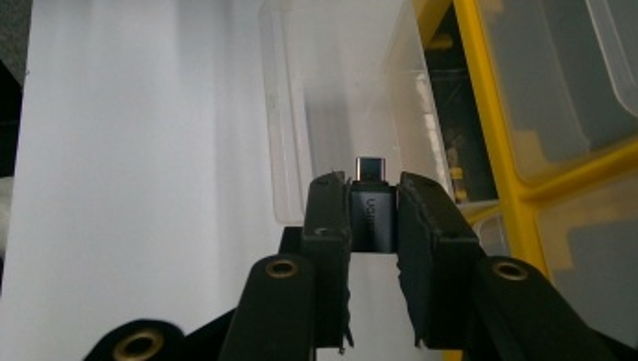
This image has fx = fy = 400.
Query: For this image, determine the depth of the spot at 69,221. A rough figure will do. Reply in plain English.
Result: Along the camera's viewing axis, the spot at 69,221 is 10 inches out.
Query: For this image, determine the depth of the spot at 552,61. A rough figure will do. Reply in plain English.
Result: Along the camera's viewing axis, the spot at 552,61 is 6 inches out.
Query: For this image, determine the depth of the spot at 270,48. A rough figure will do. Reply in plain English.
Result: Along the camera's viewing axis, the spot at 270,48 is 8 inches out.
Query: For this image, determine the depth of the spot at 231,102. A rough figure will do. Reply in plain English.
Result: Along the camera's viewing axis, the spot at 231,102 is 12 inches out.
